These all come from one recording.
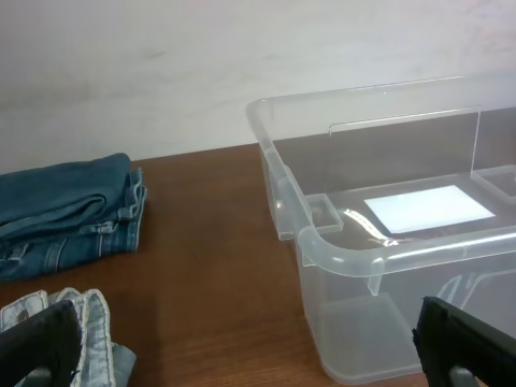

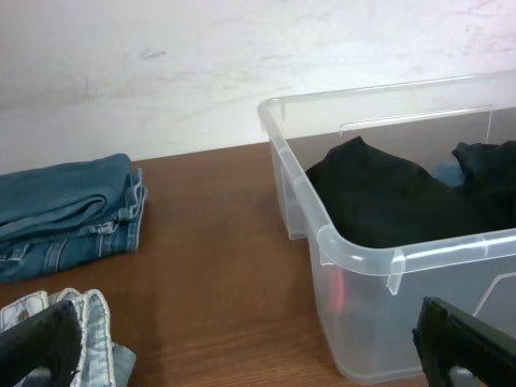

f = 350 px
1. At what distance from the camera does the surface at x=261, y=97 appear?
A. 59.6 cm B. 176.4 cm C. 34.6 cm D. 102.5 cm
A
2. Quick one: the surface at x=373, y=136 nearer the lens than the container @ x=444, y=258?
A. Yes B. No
B
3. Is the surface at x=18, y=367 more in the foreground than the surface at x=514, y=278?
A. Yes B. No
A
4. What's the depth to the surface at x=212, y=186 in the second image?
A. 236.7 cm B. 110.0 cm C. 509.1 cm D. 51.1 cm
D
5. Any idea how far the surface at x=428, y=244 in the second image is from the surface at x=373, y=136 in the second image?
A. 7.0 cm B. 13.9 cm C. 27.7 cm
C
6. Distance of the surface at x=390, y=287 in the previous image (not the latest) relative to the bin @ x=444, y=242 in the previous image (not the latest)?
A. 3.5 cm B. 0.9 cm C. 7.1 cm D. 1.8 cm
A
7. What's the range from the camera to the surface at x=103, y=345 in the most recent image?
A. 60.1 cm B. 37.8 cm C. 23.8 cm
C
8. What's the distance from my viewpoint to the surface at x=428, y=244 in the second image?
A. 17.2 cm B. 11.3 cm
A
